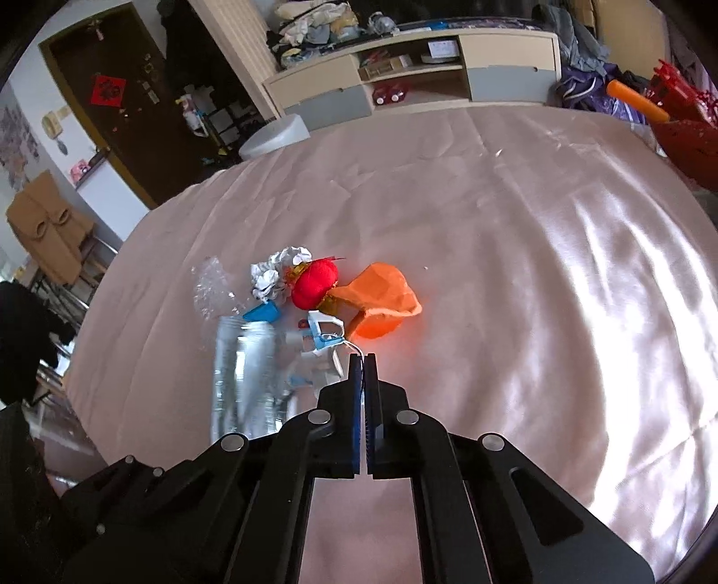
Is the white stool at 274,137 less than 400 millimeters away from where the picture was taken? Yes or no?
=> no
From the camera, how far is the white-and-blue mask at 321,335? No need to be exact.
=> The distance from the camera to the white-and-blue mask at 321,335 is 133 millimeters.
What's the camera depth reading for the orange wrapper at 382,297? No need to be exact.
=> The z-distance from the camera to the orange wrapper at 382,297 is 150 millimeters.
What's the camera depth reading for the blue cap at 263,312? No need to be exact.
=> The blue cap at 263,312 lies at roughly 187 millimeters from the camera.
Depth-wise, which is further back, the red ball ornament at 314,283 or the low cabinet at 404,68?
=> Of the red ball ornament at 314,283 and the low cabinet at 404,68, the more distant from the viewpoint is the low cabinet.
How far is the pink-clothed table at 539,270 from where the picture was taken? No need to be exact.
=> The range from the camera to the pink-clothed table at 539,270 is 147 millimeters.
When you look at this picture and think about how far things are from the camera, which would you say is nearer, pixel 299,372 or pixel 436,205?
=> Comparing pixel 299,372 and pixel 436,205, the smaller distance from the camera belongs to pixel 299,372.
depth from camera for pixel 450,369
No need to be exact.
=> The camera is separated from pixel 450,369 by 137 millimeters.
